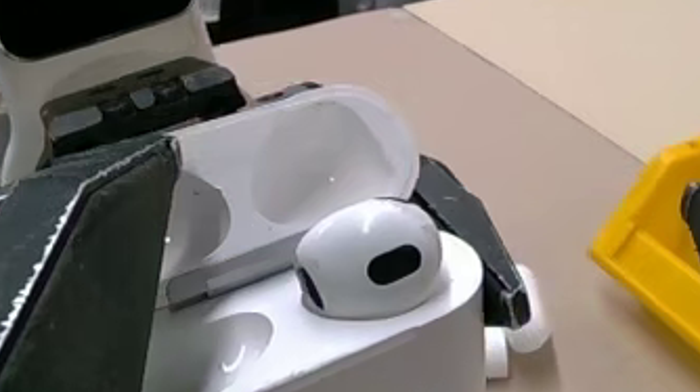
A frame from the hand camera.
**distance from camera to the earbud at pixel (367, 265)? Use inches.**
4.2 in

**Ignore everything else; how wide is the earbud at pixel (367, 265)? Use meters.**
0.019 m

